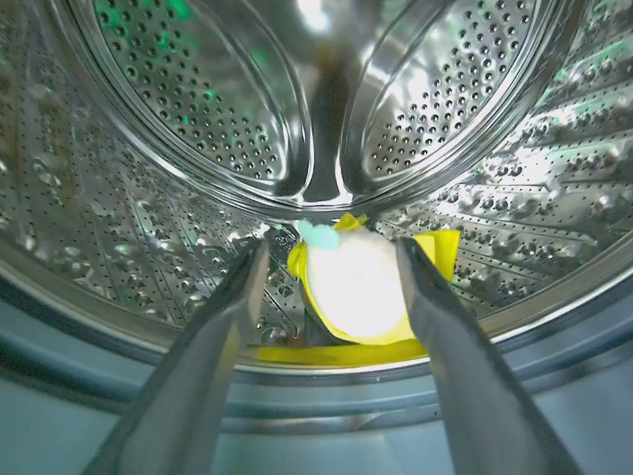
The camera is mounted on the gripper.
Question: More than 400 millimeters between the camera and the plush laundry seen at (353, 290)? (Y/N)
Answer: N

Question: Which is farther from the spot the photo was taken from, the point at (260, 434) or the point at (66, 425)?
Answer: the point at (260, 434)

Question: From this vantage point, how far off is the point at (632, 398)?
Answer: roughly 125 millimeters

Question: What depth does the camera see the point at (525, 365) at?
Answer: roughly 160 millimeters

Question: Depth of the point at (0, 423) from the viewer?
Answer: roughly 101 millimeters

